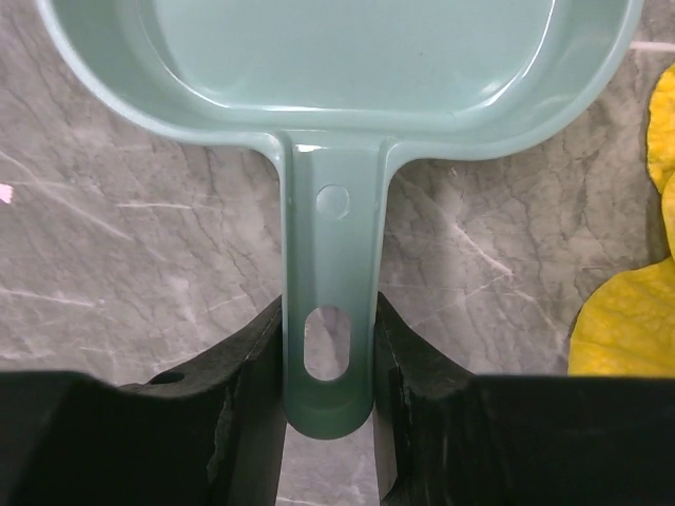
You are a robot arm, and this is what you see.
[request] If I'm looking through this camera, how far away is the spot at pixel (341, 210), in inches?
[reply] Approx. 4.2 inches.
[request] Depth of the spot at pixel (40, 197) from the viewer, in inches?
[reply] Approx. 6.6 inches.
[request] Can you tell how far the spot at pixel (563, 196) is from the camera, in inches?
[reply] Approx. 5.9 inches.
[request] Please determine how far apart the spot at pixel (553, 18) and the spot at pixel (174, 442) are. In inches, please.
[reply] Approx. 5.8 inches.
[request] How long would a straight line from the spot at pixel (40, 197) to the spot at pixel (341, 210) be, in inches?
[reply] Approx. 5.5 inches.
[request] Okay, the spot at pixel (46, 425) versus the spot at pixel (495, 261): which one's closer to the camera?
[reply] The spot at pixel (46, 425).
